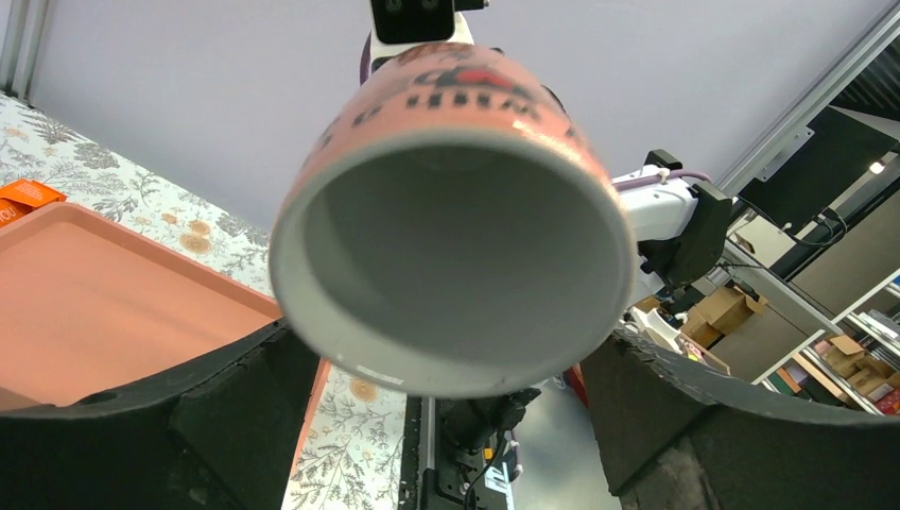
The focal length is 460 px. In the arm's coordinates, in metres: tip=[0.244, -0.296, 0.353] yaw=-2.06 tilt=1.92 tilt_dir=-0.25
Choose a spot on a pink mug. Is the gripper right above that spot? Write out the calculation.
Pink mug: at (454, 250)
Where the gripper would land: below the picture
Gap right in the picture ≈ -0.015 m
Gap up in the picture ≈ -0.017 m (measured in the arm's xy plane; from this camera angle, the point appears above the landing spot)
Picture right, in the arm's axes = (cos(yaw), sin(yaw)) = (cos(-2.06), sin(-2.06)) = (-0.470, -0.883)
Picture up, in the arm's axes = (-sin(yaw), cos(yaw)) = (0.883, -0.470)
Move = gap right × picture right + gap up × picture up = -0.015 × (-0.470, -0.883) + (-0.017) × (0.883, -0.470) = (-0.008, 0.021) m
New position = tip + move = (0.244, -0.296) + (-0.008, 0.021) = (0.236, -0.275) m
Distance to move = √((-0.008)² + 0.021²) = 0.022 m
Lined up (within 0.02 m)? 0.022 ≥ 0.02, so no
